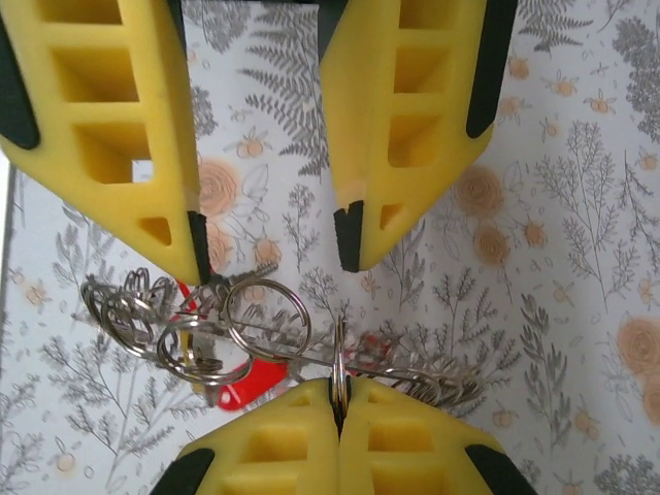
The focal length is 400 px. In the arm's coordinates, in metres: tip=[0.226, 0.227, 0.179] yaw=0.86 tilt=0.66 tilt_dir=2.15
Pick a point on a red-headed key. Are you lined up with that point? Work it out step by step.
Red-headed key: pixel (248, 384)
Spot straight below the gripper: (282, 354)
Error right in the picture ~ -0.020 m
Error up in the picture ~ -0.017 m
Picture right, in the arm's axes = (cos(yaw), sin(yaw)) = (cos(0.86), sin(0.86)) = (0.652, 0.758)
Picture up, in the arm's axes = (-sin(yaw), cos(yaw)) = (-0.758, 0.652)
Move = error right * picture right + error up * picture up = -0.020 * (0.652, 0.758) + (-0.017) * (-0.758, 0.652) = (0.000, -0.026) m
New position = tip + move = (0.226, 0.227) + (0.000, -0.026) = (0.226, 0.201) m
Distance to move = sqrt(0.000**2 + (-0.026)**2) = 0.026 m
Lined up (within 0.02 m)? 0.026 >= 0.02, so no
